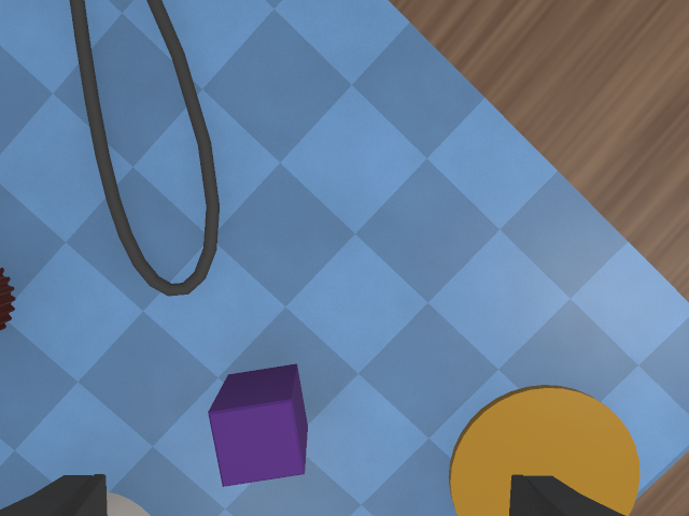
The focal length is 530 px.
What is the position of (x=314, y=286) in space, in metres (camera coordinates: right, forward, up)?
(-0.013, 0.237, -0.013)

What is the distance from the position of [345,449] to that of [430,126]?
15.2 centimetres

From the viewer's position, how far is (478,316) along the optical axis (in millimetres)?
241

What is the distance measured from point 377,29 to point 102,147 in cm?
12.7

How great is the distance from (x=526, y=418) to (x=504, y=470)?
0.087 ft

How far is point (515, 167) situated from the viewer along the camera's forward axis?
23.4 centimetres

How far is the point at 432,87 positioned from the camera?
0.750 ft

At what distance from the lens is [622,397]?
0.248 m

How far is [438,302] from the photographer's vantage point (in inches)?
9.43

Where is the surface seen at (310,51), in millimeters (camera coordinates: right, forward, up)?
(-15, 225, 88)

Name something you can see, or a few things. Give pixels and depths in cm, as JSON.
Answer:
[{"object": "coaster", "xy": [543, 445], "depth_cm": 24.5}, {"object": "block", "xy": [259, 426], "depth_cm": 19.7}]

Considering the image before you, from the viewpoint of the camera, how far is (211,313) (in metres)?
0.236

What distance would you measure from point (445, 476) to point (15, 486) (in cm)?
20.1

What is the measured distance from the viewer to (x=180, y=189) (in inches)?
9.02

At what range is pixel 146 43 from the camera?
0.727 ft
